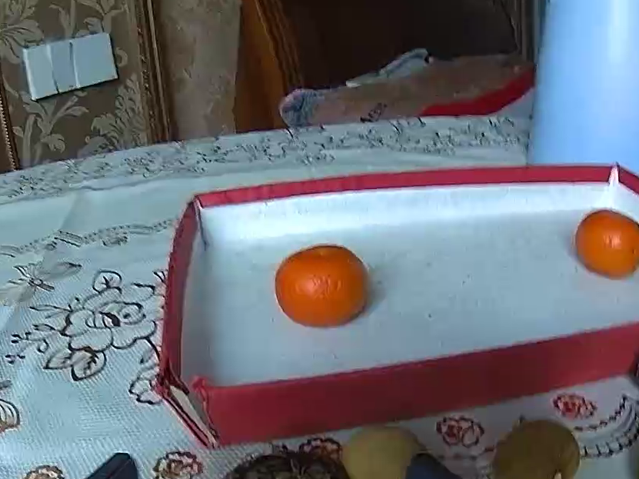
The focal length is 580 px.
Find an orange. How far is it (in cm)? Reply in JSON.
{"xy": [323, 281], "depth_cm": 26.0}
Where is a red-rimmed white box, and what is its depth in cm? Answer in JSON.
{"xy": [485, 308], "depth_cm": 27.8}
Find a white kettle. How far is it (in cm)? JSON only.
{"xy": [614, 100], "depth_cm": 37.8}
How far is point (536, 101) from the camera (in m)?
0.445
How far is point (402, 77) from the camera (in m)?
1.327
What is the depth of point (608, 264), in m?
0.281
